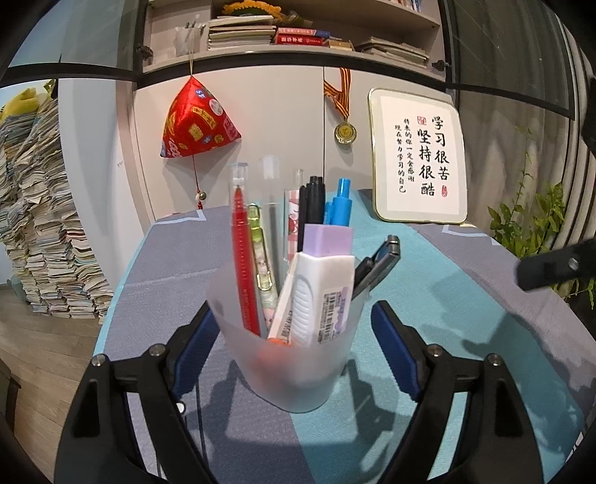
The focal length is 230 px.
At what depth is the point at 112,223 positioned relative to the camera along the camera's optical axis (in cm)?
48.5

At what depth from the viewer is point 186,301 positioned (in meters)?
0.208

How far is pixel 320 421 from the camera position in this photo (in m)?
0.116

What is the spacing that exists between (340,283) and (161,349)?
74mm

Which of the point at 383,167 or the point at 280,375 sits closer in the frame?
the point at 280,375

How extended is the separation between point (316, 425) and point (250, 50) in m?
0.710

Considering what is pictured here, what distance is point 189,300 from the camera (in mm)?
209

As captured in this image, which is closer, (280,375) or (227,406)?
(280,375)

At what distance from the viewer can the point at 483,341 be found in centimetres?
14.9

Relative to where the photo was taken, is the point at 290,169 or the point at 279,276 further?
the point at 290,169

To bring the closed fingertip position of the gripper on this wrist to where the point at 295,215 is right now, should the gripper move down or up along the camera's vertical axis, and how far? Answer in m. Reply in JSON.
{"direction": "up", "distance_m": 0.048}

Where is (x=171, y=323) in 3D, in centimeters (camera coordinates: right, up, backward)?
(-12.2, -7.6, -18.2)

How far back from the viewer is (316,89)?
1.667 ft

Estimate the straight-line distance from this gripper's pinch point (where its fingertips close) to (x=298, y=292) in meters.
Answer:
0.042

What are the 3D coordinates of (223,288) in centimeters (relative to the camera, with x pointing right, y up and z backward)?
(-3.9, -2.3, -11.1)

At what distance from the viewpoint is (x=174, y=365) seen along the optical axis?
0.200 feet

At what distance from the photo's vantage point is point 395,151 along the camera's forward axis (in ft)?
1.094

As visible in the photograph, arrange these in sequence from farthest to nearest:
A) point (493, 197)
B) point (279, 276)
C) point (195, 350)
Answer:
1. point (493, 197)
2. point (279, 276)
3. point (195, 350)

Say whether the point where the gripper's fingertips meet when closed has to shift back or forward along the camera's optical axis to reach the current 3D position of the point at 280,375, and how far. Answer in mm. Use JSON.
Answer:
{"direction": "back", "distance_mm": 39}

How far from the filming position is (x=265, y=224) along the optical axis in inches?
4.50

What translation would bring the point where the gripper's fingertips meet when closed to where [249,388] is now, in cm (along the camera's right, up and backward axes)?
(-3.6, -6.9, -0.6)

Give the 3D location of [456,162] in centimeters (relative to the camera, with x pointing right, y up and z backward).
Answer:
(28.7, 14.7, -32.8)

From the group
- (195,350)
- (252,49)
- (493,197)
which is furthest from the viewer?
(493,197)

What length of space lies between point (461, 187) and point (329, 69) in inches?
17.85

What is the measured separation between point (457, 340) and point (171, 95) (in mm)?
709

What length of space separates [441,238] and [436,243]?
0.026m

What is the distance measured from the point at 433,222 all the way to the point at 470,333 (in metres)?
0.233
